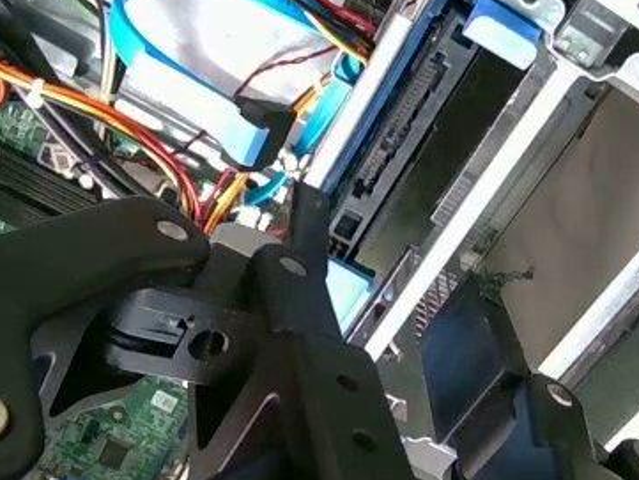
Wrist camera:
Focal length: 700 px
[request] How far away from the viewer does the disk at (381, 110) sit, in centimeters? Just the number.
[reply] 18.1
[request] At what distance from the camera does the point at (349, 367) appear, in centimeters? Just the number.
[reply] 9.3
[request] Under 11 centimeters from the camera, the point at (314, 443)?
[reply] Yes.
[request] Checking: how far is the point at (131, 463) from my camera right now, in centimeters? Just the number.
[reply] 41.0
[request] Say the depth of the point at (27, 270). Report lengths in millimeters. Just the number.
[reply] 86
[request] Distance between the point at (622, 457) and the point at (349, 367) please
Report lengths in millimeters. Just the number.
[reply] 57
